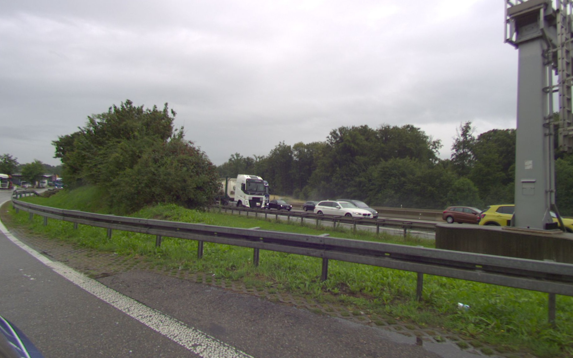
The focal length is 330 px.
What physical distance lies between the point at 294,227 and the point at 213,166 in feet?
20.0

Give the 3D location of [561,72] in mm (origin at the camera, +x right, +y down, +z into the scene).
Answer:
(6307, -2371, 7697)

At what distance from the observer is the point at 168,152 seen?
45.8 feet

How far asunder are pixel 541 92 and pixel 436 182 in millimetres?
73328

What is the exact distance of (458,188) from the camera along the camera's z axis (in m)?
70.5

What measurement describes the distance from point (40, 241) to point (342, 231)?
37.9ft

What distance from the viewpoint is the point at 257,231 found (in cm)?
1838

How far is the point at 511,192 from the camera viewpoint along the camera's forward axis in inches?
2946

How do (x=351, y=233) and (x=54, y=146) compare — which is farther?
(x=54, y=146)

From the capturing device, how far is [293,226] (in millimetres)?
18681

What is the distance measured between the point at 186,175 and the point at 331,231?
24.1 feet

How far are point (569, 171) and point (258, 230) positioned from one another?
6950cm

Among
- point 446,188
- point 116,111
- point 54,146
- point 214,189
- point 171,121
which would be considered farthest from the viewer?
point 446,188

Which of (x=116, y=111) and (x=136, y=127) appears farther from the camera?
(x=116, y=111)

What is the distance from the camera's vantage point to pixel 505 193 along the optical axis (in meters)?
80.4

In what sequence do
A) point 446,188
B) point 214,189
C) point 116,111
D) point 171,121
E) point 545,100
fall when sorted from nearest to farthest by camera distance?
1. point 545,100
2. point 214,189
3. point 171,121
4. point 116,111
5. point 446,188

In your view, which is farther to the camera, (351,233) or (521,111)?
(351,233)

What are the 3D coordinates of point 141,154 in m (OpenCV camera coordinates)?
(-5.82, -0.96, 13.14)

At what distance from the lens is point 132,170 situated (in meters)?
12.6

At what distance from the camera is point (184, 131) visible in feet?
64.7

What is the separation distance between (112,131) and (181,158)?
5.34 metres

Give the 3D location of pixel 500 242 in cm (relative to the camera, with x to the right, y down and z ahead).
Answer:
(517, 149, 815)

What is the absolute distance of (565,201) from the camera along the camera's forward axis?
64.0m
